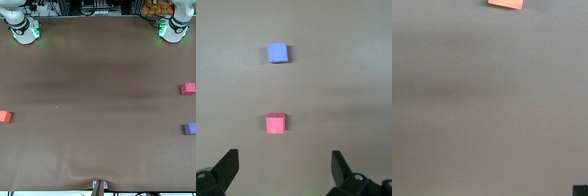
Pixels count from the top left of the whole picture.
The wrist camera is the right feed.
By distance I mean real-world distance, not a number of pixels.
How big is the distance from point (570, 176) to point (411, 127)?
0.371m

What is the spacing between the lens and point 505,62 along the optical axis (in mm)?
635

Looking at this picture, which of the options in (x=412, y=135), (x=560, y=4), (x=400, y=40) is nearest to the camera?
(x=560, y=4)

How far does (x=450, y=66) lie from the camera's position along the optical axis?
643mm

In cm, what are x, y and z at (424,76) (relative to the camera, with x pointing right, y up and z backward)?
(-13.4, 4.4, -65.3)

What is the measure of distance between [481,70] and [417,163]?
0.264 metres

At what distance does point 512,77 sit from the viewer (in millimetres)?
645

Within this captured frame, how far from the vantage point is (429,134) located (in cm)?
69.9

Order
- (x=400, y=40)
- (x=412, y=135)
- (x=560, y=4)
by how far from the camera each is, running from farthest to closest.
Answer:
(x=412, y=135)
(x=400, y=40)
(x=560, y=4)

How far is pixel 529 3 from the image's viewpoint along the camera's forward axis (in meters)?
0.593

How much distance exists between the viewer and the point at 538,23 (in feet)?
1.985

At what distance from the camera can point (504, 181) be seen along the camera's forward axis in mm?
732

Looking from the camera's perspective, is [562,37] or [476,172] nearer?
[562,37]

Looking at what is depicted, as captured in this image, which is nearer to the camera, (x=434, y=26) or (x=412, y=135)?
(x=434, y=26)

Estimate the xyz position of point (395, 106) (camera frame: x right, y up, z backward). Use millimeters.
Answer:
(-200, -18, -679)

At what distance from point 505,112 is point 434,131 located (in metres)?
0.162

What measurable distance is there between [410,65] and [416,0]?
132 mm

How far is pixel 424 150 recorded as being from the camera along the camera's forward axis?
714 millimetres

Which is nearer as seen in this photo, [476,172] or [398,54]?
[398,54]

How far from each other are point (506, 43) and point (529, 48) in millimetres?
48

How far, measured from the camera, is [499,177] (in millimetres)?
730

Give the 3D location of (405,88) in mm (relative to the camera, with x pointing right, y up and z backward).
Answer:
(-176, 21, -663)

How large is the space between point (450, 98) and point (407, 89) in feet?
0.300
